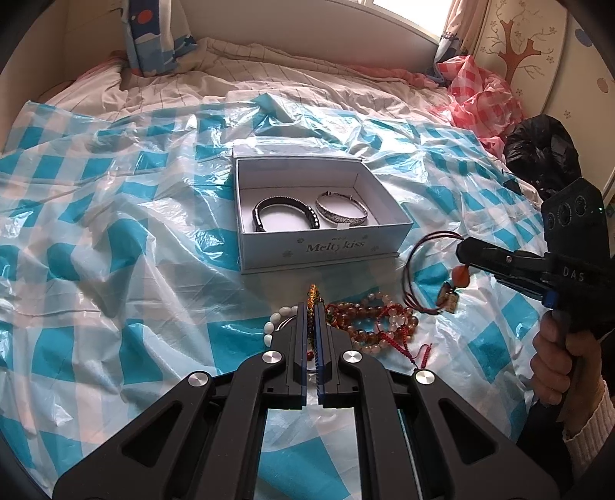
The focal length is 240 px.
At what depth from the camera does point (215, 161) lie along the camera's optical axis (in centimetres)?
33.0

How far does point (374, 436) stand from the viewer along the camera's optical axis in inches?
1.76

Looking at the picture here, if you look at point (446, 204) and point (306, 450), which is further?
point (446, 204)

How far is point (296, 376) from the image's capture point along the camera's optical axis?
0.074 m

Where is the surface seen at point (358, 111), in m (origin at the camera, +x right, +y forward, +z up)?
(0.167, 0.648, 0.441)

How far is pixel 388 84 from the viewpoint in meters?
0.884

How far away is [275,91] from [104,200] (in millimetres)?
479

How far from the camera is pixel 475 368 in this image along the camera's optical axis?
0.553ft

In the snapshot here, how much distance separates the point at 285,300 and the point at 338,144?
0.361 metres

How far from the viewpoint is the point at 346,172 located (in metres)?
0.328

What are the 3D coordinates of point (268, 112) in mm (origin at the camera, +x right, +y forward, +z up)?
(-82, 454, 304)

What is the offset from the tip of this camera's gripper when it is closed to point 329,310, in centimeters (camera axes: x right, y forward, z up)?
(2.2, 7.9, -1.9)

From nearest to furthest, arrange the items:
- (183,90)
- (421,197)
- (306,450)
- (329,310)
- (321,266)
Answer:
1. (306,450)
2. (329,310)
3. (321,266)
4. (421,197)
5. (183,90)

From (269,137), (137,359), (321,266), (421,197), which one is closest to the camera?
(137,359)

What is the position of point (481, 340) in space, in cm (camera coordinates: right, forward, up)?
(18.8, 18.8, -9.6)

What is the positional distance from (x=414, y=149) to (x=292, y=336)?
47.5cm

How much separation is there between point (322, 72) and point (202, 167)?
0.851 metres

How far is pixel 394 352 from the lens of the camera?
191 mm

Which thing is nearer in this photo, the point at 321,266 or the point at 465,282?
the point at 465,282

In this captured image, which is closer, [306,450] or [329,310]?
[306,450]

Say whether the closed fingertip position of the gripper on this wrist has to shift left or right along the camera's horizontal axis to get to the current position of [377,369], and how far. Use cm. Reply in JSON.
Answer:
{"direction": "right", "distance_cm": 2.5}

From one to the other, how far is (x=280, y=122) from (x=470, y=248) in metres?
0.440

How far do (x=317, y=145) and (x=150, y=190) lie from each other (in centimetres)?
30.5

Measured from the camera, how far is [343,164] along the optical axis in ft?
1.040

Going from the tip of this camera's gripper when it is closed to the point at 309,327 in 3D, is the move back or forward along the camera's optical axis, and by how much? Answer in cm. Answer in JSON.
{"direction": "back", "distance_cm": 1.9}

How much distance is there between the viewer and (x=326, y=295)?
221 millimetres

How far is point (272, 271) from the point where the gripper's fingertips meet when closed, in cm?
9.6
